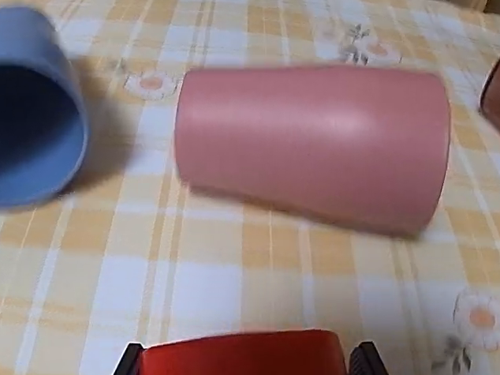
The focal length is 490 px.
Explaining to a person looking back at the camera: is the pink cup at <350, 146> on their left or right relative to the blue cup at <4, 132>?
Left
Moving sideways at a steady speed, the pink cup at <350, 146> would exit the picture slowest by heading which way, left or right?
Left
